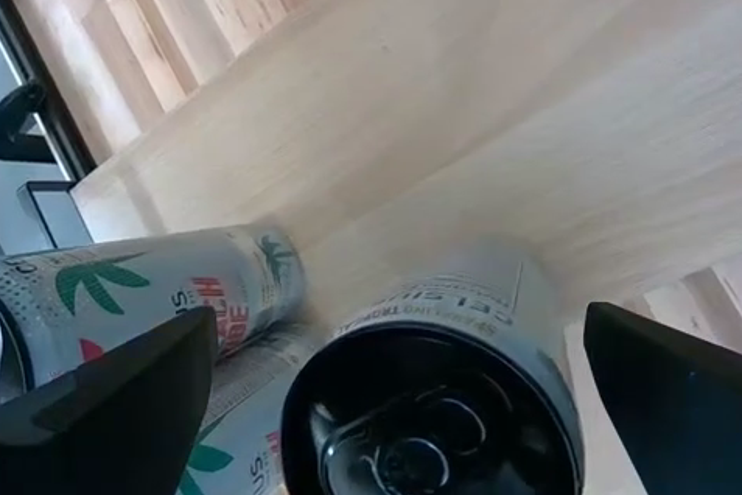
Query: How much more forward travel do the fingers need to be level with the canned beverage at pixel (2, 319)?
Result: Around 0.5 in to go.
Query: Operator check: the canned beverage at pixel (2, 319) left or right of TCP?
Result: Left.
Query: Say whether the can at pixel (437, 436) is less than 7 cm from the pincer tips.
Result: yep
